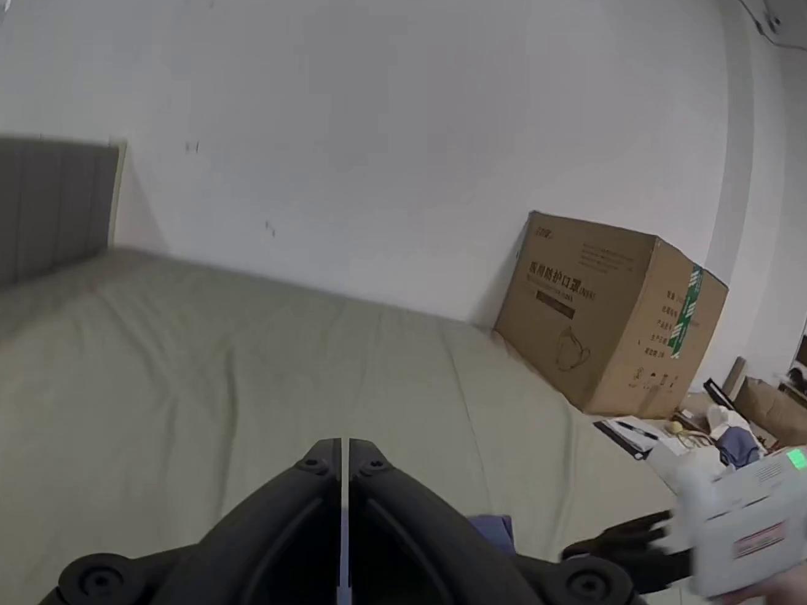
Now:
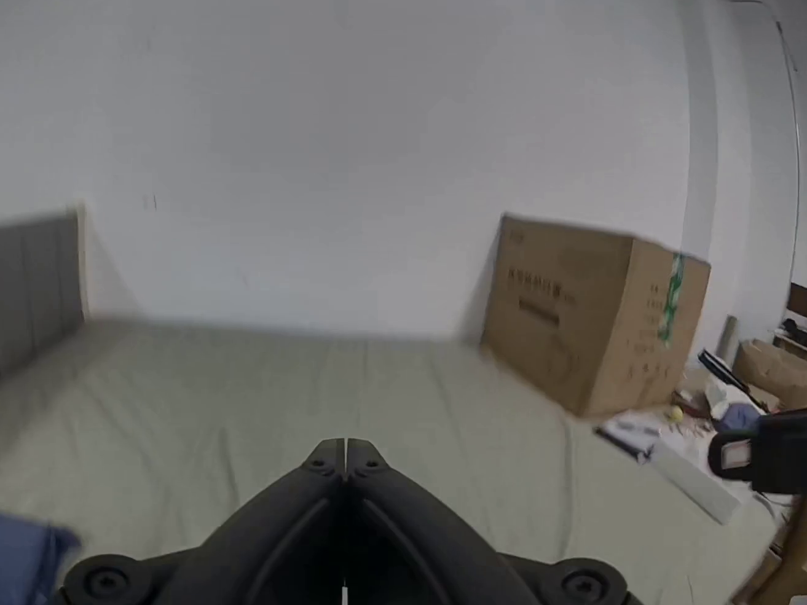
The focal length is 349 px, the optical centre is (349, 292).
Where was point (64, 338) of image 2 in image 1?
[85, 258]
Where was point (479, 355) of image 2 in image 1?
[491, 339]
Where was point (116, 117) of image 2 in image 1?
[172, 59]
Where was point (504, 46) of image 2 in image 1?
[553, 49]
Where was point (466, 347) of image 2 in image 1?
[479, 330]
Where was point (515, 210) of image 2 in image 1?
[543, 210]
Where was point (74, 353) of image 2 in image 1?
[94, 271]
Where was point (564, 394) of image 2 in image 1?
[570, 385]
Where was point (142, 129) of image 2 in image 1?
[196, 74]
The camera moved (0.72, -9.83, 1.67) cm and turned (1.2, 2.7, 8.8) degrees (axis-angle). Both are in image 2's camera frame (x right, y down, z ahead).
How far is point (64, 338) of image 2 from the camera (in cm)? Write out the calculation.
In image 1: (85, 258)
Lens distortion: too large to triangulate
Depth by eye ≈ 82.5 cm
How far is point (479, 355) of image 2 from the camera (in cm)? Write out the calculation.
In image 1: (491, 339)
Lens distortion: too large to triangulate
Depth by eye ≈ 115.5 cm
